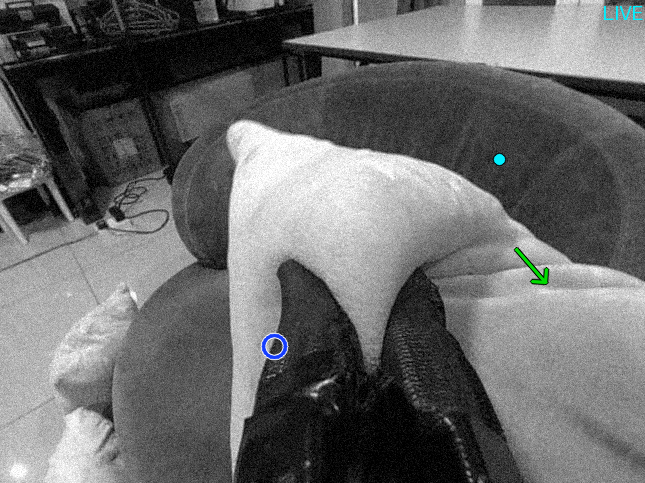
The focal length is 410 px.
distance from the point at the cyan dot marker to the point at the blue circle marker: 58 centimeters
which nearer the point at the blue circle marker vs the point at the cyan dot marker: the point at the blue circle marker
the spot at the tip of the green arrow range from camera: 10 centimeters
